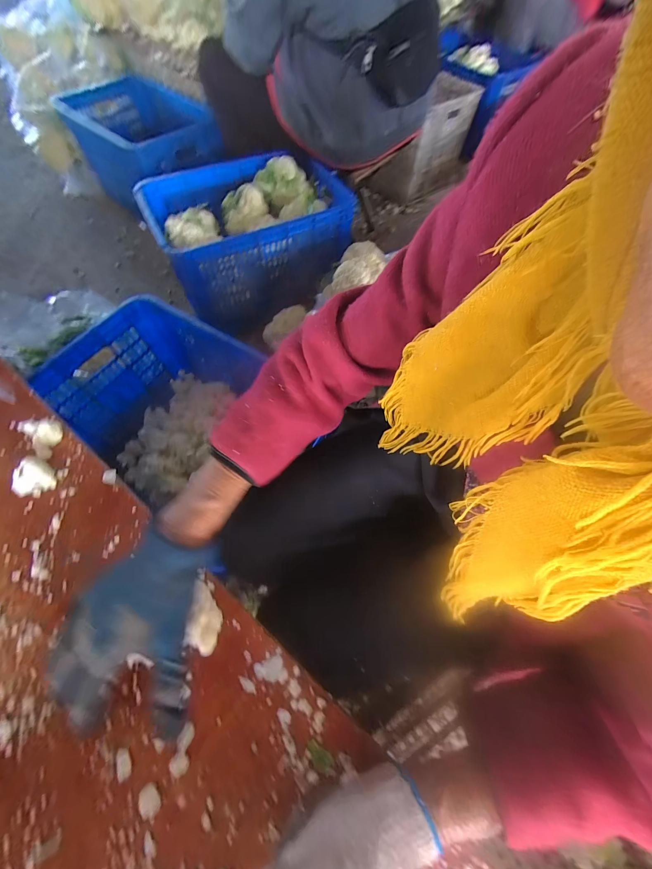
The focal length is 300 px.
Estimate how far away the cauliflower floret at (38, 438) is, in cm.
36.9
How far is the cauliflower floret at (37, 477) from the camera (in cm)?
34.3
